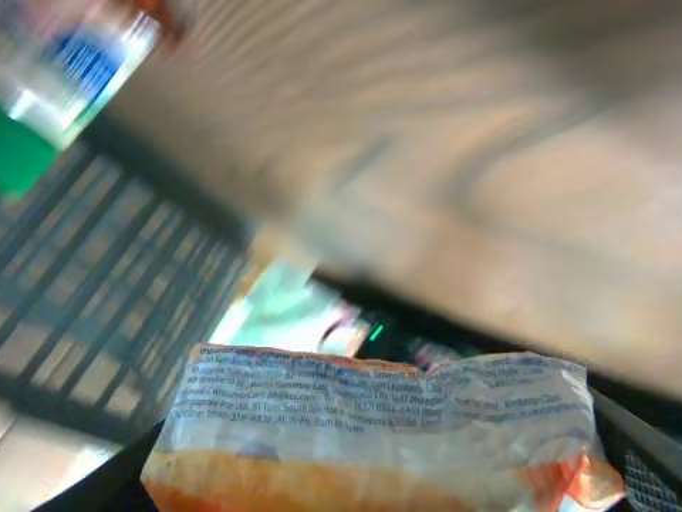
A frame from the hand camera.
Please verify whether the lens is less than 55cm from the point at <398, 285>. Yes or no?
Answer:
Yes
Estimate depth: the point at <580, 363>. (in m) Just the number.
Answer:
0.260
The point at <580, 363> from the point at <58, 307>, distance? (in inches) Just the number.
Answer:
17.4
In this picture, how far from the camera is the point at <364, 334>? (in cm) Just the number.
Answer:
49.7
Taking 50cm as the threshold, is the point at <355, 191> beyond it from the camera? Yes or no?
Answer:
No
